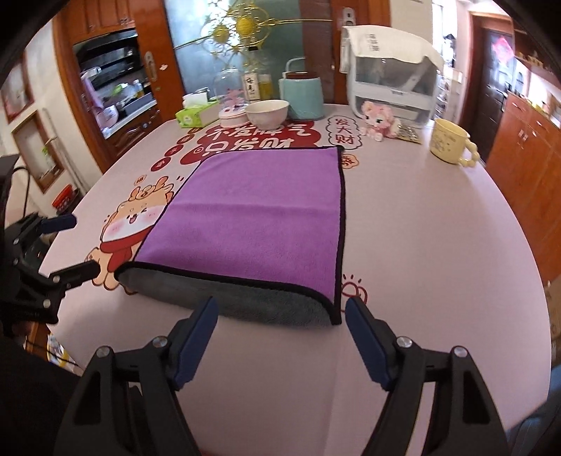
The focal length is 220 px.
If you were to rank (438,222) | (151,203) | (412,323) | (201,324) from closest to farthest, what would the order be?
(201,324) < (412,323) < (438,222) < (151,203)

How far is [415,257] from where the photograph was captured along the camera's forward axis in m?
0.233

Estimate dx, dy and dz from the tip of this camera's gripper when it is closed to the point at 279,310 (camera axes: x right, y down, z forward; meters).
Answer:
(-0.003, 0.029, 0.068)

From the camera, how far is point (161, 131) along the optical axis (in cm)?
65.8

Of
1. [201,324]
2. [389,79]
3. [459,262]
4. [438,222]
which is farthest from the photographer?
[389,79]

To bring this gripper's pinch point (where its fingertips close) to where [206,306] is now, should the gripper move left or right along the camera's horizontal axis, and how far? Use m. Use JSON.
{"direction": "left", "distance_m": 0.039}

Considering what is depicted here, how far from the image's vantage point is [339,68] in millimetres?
524

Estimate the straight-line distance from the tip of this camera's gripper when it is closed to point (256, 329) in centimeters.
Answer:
9.5

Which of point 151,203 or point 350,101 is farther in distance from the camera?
point 350,101

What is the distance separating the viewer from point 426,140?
43.2 centimetres

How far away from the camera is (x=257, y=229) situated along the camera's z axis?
279mm

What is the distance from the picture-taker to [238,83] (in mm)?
475

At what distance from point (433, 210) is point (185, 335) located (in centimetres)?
35.9

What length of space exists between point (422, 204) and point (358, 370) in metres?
0.268

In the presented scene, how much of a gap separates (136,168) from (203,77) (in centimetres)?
48.0

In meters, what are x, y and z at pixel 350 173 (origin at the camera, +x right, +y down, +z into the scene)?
(0.120, -0.118, 0.347)

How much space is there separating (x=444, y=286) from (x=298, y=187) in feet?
0.832

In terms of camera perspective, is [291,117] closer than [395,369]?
No

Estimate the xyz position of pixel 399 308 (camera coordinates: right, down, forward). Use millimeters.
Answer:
(127, 72, 198)

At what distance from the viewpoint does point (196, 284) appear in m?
0.223

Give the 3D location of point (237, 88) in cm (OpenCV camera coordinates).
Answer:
(-12.2, -42.9, 48.2)

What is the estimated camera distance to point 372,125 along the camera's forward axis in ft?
1.346

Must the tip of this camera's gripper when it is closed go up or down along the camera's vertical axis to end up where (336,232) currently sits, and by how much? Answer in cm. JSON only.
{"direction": "up", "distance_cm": 4.8}

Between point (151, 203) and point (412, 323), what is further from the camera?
point (151, 203)

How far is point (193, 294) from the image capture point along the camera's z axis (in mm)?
218

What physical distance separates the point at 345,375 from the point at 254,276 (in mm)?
142

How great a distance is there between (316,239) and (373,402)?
0.197 meters
